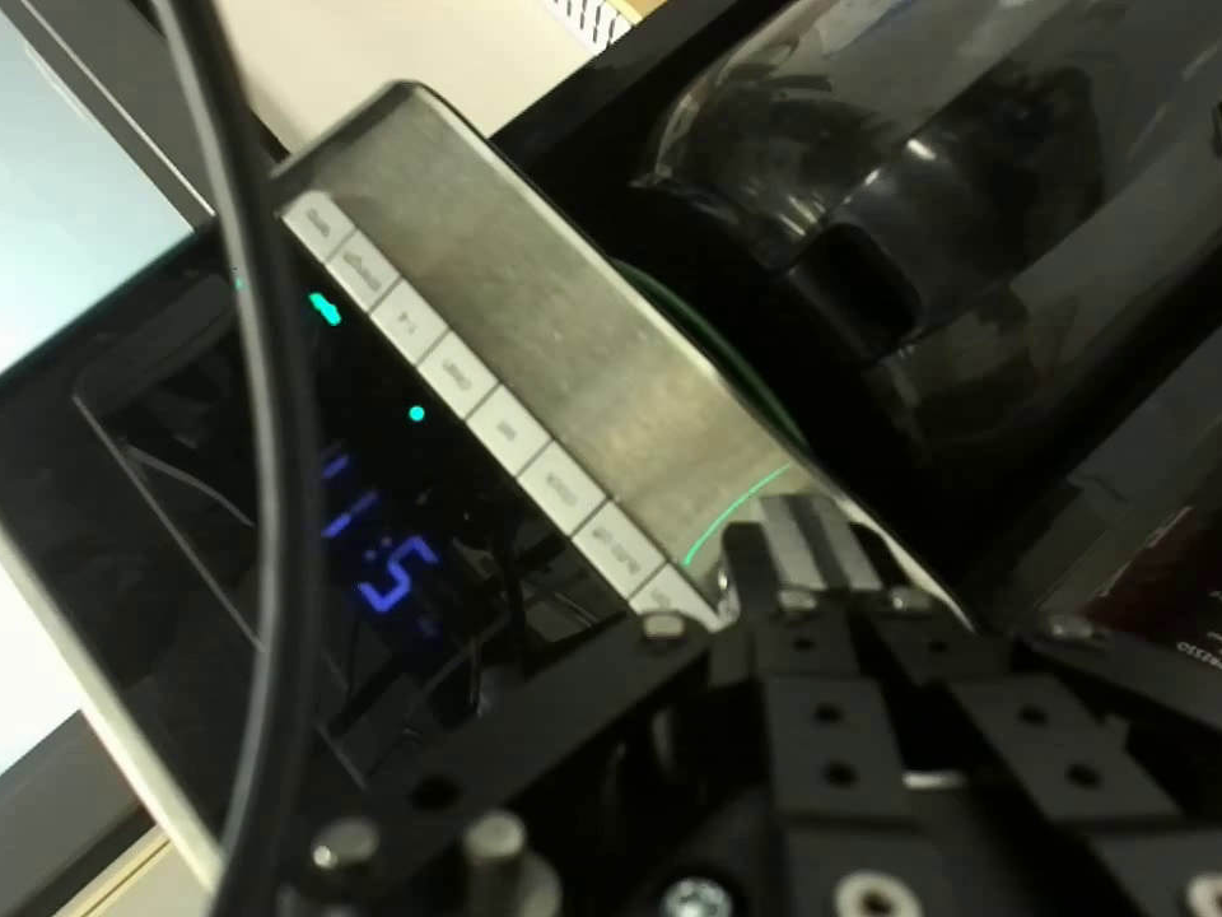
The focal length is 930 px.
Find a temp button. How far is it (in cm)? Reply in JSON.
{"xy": [611, 543], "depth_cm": 17.4}
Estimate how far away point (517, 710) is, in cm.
10.5
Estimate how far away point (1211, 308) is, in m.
0.248
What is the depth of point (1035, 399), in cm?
23.1
